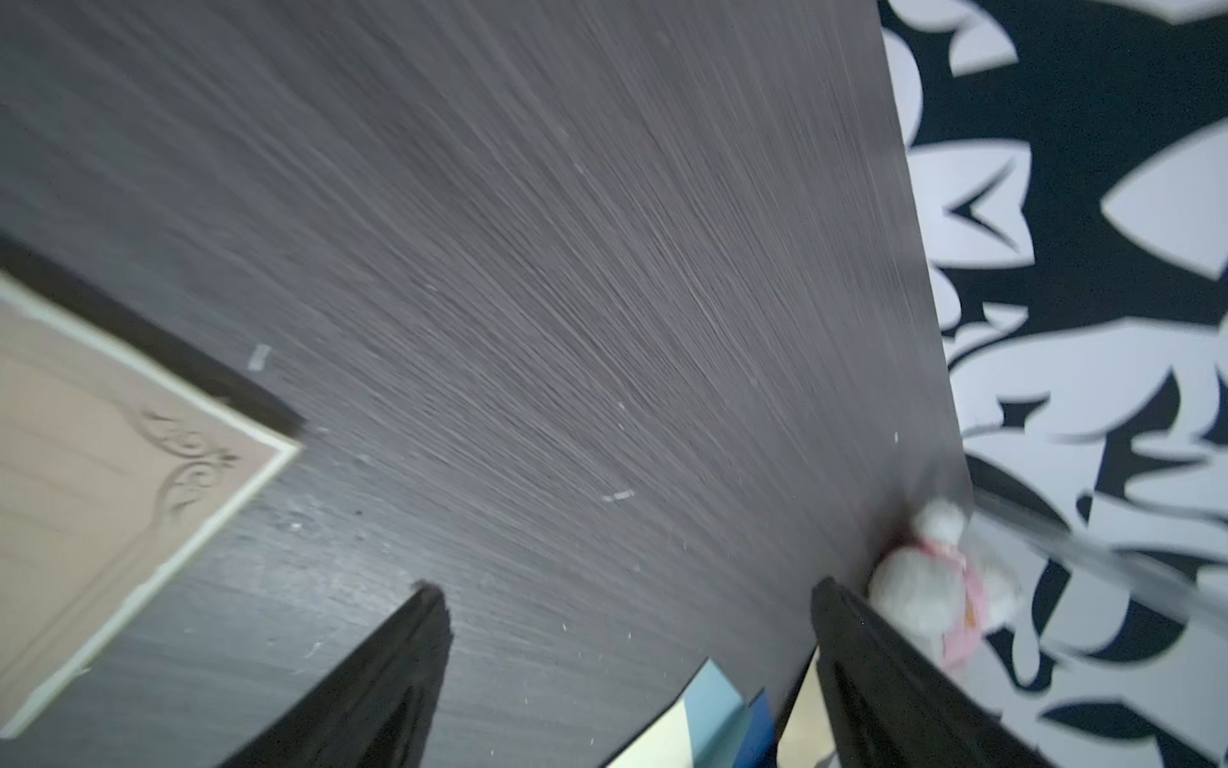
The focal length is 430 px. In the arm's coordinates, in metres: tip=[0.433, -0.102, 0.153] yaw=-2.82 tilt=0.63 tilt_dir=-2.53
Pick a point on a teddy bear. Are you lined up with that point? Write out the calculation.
Teddy bear: pixel (944, 593)
Spot straight below the gripper: (465, 414)
Gap right in the picture ≈ 0.384 m
Gap up in the picture ≈ -0.229 m
Picture right, in the arm's axes = (cos(yaw), sin(yaw)) = (cos(-2.82), sin(-2.82)) = (-0.949, -0.316)
Picture up, in the arm's axes = (-sin(yaw), cos(yaw)) = (0.316, -0.949)
Move = gap right * picture right + gap up * picture up = 0.384 * (-0.949, -0.316) + (-0.229) * (0.316, -0.949) = (-0.437, 0.096) m
Goal = tip + move = (0.433, -0.102) + (-0.437, 0.096) = (-0.004, -0.006) m
Length of the move = sqrt((-0.437)^2 + 0.096^2) = 0.447 m
Lined up (within 0.02 m)? 0.447 >= 0.02, so no
